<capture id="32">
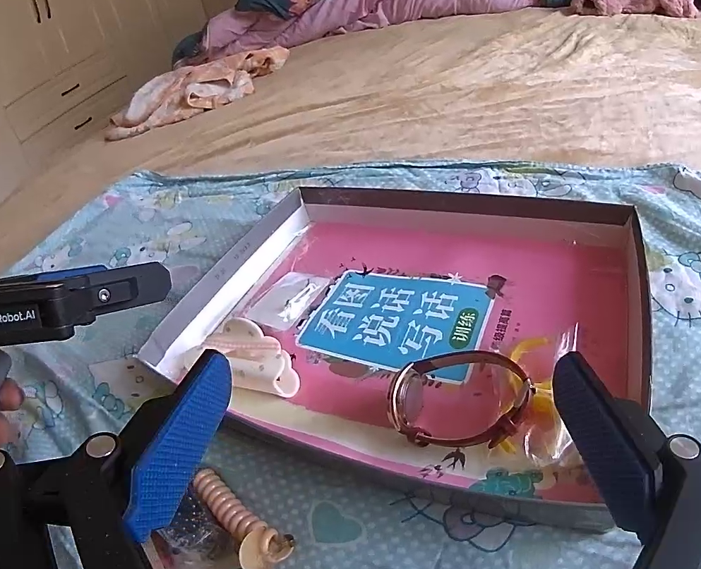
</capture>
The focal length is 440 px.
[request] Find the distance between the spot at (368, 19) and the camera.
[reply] 1.276 m
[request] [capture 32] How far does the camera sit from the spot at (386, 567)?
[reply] 0.178 m
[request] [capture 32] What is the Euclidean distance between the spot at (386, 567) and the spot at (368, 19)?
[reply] 1.510 m
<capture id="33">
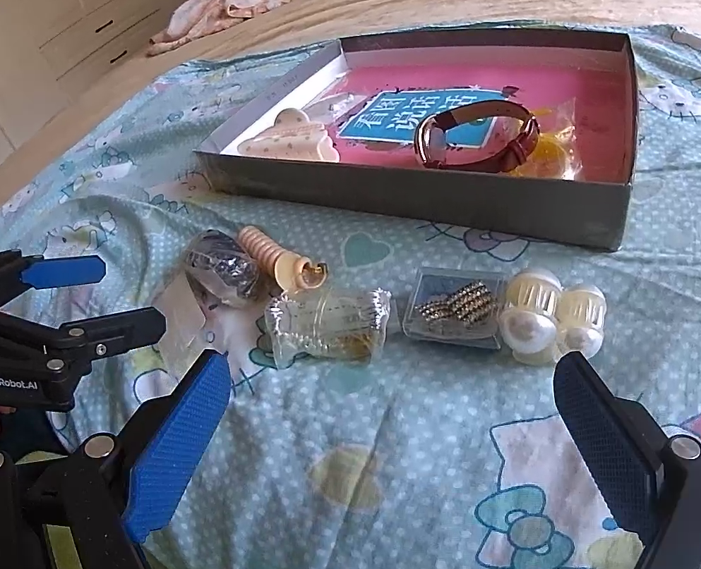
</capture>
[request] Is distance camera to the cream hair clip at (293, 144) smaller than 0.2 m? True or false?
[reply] false
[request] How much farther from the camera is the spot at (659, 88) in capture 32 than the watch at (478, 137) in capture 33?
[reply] 0.224 m
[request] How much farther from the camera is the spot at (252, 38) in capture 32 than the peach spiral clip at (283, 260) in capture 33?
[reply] 1.057 m
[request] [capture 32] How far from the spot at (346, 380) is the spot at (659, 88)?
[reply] 0.647 m
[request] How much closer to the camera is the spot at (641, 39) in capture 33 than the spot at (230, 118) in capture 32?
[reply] 0.492 m
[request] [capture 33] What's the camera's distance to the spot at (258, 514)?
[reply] 0.172 m
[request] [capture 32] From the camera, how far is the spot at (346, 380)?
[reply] 0.268 m
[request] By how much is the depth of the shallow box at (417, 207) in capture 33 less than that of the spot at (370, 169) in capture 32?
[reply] 0.234 m
